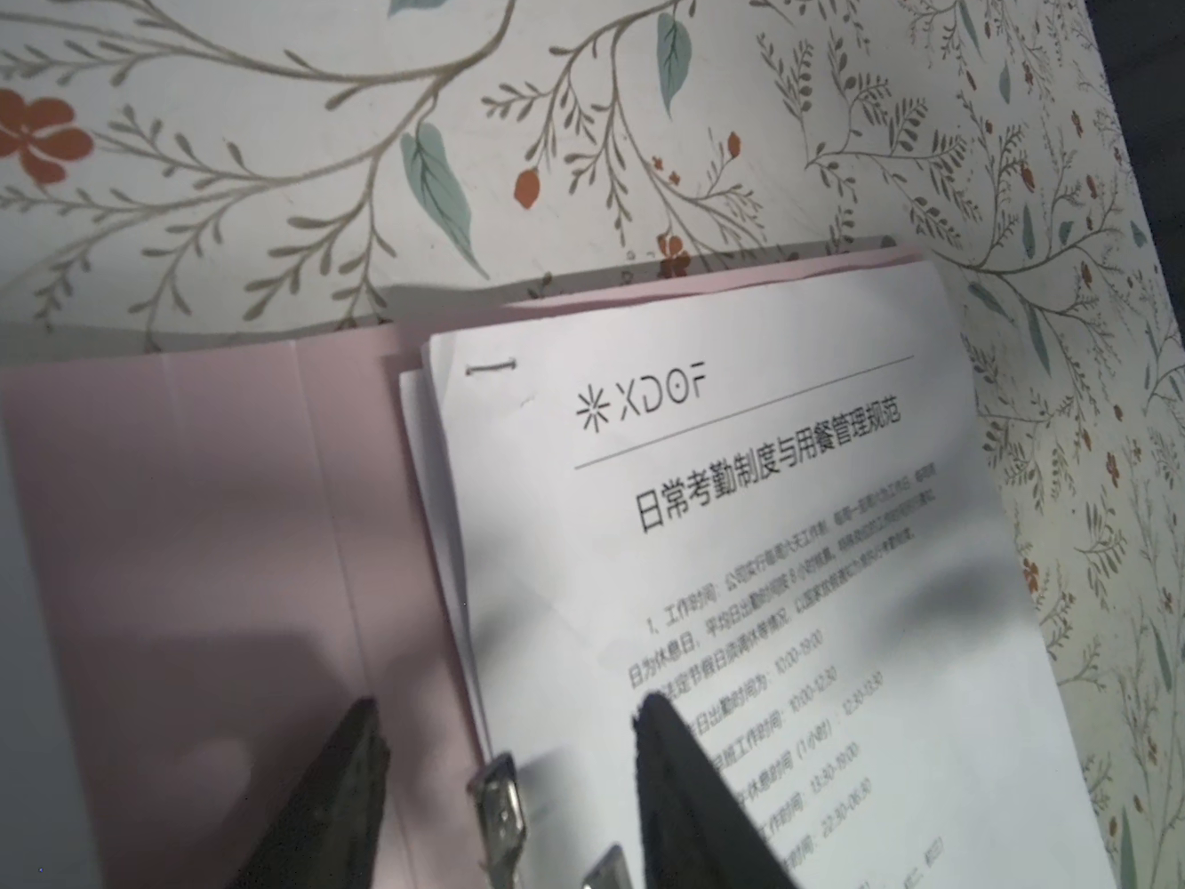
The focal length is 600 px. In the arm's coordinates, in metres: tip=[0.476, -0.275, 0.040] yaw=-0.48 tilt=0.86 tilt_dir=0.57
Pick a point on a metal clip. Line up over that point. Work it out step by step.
Metal clip: at (503, 807)
Going straight down, the gripper lands at: (453, 712)
Gap right in the image ≈ 0.008 m
Gap up in the image ≈ -0.015 m
Image right, in the arm's axes = (cos(yaw), sin(yaw)) = (cos(-0.48), sin(-0.48)) = (0.887, -0.462)
Image up, in the arm's axes = (-sin(yaw), cos(yaw)) = (0.462, 0.887)
Move = gap right × image right + gap up × image up = 0.008 × (0.887, -0.462) + (-0.015) × (0.462, 0.887) = (0.000, -0.017) m
New position = tip + move = (0.476, -0.275) + (0.000, -0.017) = (0.476, -0.292) m
Distance to move = √(0.000² + (-0.017)²) = 0.017 m
Lined up already (within 0.02 m)? 0.017 < 0.02, so yes
